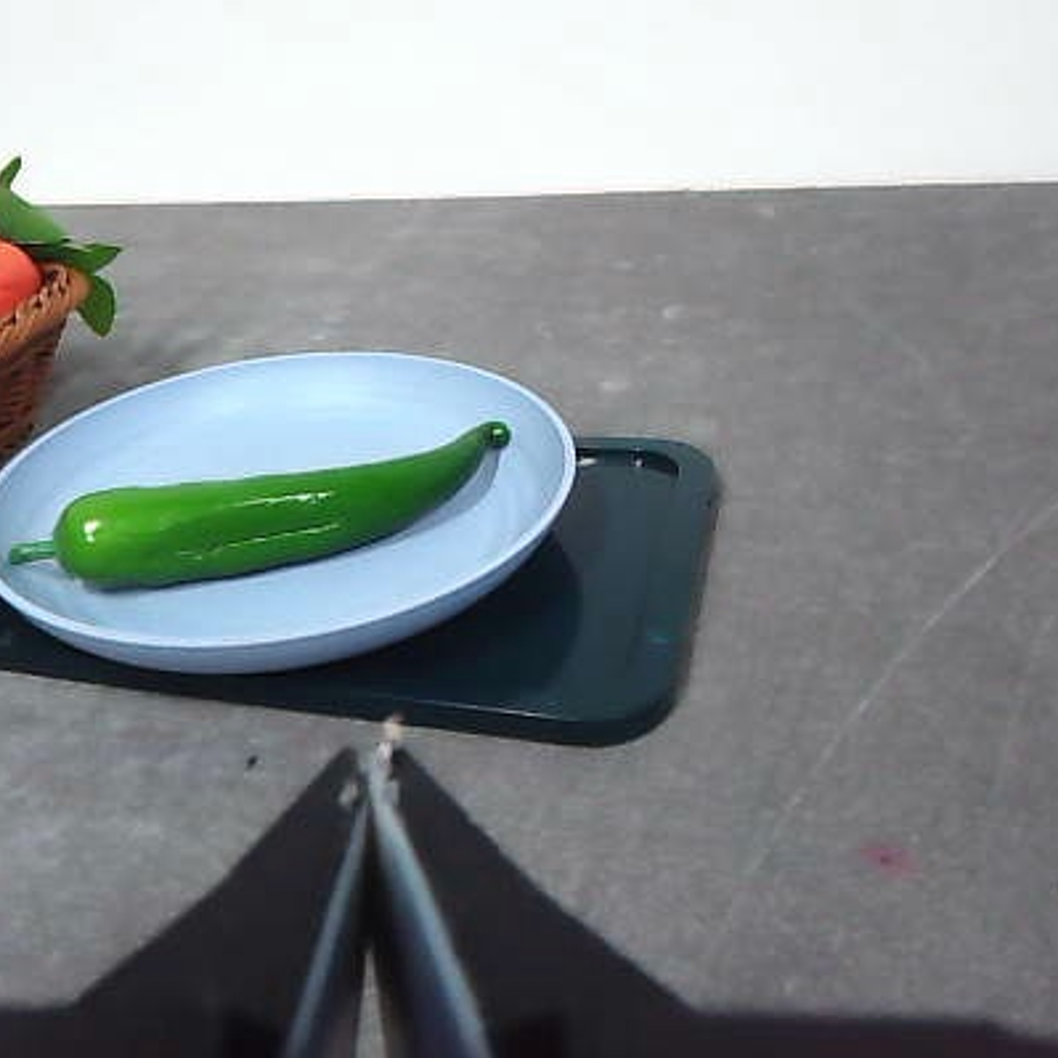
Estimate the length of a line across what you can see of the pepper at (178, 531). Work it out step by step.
True size ≈ 15.3 cm
Edges: (12, 561), (469, 481)
Apparent size = √((469 - 12)² + (561 - 481)²) = 464 px
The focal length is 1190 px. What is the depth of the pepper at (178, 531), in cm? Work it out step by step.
Distance = focal length × true size / apparent size = 1190 × 15.3 / 464 = 39.2 cm
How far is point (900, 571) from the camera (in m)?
0.363
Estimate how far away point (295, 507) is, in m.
0.380
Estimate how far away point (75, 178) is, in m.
0.805
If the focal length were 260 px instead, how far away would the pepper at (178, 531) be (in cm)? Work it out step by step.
Distance = focal length × true size / apparent size = 260 × 15.3 / 464 = 8.6 cm
